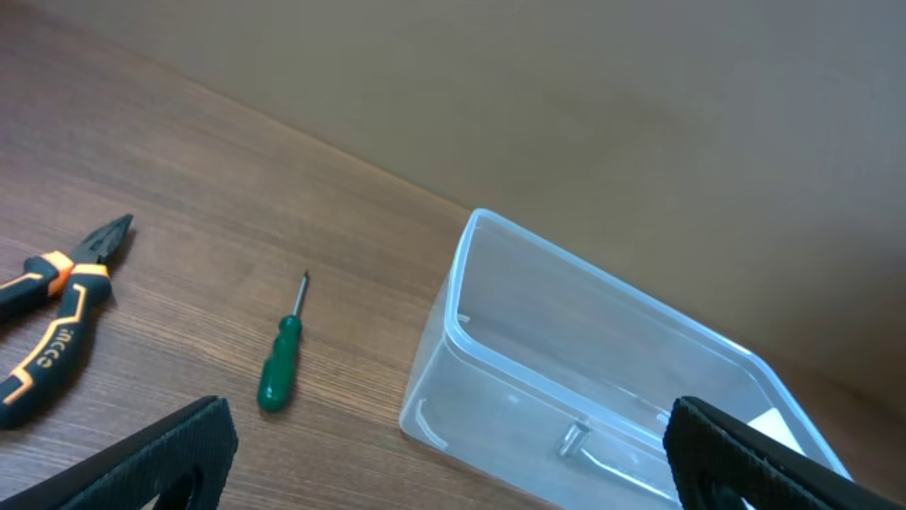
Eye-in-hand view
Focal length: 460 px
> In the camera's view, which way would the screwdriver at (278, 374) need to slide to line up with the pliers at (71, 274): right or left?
left
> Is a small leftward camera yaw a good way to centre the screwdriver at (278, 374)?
yes
